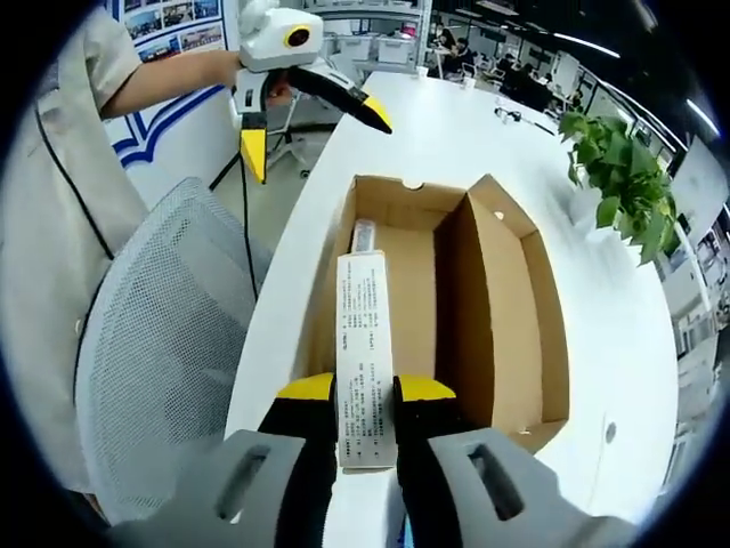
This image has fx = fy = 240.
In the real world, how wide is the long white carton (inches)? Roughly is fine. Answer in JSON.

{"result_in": 1}

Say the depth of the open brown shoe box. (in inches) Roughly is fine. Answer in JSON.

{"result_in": 9}

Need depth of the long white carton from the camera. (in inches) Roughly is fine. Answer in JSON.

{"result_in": 4}

